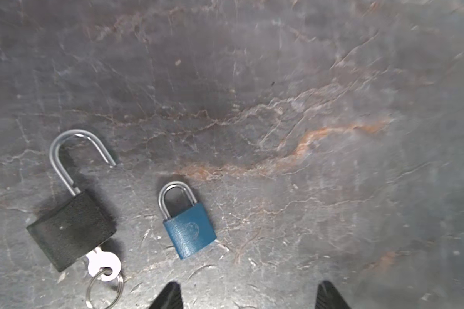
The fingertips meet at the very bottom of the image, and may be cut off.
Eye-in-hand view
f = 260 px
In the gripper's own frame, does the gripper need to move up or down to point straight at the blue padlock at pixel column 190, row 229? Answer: down
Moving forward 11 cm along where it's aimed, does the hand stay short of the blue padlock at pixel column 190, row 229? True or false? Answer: false
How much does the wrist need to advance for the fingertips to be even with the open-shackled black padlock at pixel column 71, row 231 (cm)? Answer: 4.3
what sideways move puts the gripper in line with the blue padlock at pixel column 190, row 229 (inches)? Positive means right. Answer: -1.3
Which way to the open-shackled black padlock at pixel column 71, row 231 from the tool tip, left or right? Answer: left
